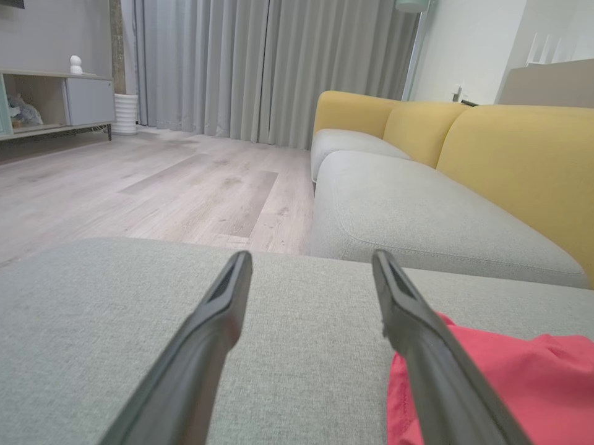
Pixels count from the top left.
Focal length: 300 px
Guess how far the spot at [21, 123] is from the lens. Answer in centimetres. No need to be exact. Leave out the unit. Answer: 192
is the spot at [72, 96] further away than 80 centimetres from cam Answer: yep
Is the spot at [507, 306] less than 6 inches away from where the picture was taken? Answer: nope
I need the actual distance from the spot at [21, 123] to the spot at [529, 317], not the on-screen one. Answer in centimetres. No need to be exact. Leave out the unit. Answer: 266
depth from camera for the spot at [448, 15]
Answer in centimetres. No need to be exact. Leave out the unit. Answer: 243
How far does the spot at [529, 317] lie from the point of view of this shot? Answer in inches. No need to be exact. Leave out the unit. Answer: 12
